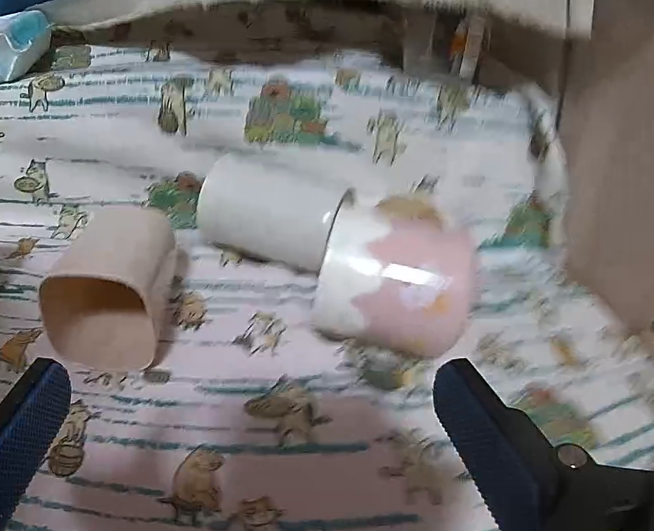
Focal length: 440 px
Question: If you measured straight from the point at x=510, y=119 to the point at x=217, y=349 with a ruler, what would you get? In centimeters, please.
Answer: 37.0 cm

Question: Compute the depth of the point at x=134, y=241 in camera coordinates. In centimeters, please.
Answer: 24.6 cm

Question: Say the depth of the point at x=217, y=349. In centimeters, please.
Answer: 26.6 cm

Question: How far are the point at x=501, y=112 and the point at x=90, y=477 from each other? In centimeters, please.
Answer: 46.3 cm

Question: For the point at x=501, y=112 and the point at x=90, y=477, whose distance to the camera is larger?
Answer: the point at x=501, y=112

Question: So is the point at x=510, y=119 further from the camera than 80 cm, would you say?
Answer: no

Question: How far into the scene is the point at x=589, y=254, counting from the camera? In centimeters, please.
Answer: 39.1 cm

